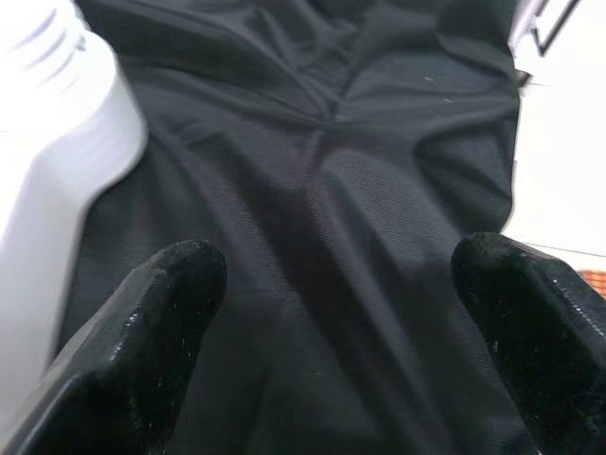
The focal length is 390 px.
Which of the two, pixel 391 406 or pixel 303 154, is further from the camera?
pixel 303 154

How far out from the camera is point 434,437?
107mm

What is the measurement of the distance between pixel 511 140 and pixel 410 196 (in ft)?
0.246

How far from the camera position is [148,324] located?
2.50 inches

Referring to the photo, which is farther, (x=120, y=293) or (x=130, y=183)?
(x=130, y=183)

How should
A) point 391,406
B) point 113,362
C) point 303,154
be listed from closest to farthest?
point 113,362 < point 391,406 < point 303,154

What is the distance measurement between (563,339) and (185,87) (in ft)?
0.556

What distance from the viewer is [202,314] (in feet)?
0.286

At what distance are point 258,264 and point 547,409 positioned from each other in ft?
0.288

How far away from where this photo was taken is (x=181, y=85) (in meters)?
0.176

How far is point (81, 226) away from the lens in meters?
0.135

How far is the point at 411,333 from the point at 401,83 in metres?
0.133

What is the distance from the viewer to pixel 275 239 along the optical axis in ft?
0.439

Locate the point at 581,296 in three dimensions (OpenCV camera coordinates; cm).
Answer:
(4.6, 1.2, 6.5)

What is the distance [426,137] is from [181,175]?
0.341 ft

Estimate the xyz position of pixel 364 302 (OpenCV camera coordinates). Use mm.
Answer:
(18, 24, 122)

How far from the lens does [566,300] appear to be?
65mm

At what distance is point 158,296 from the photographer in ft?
0.223

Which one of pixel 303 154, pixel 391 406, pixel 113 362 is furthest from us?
pixel 303 154

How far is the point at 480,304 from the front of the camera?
0.091 meters

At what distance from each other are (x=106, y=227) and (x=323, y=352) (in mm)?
86

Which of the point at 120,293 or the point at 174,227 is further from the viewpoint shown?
the point at 174,227

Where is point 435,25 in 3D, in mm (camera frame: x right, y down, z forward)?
(69, -108, 207)
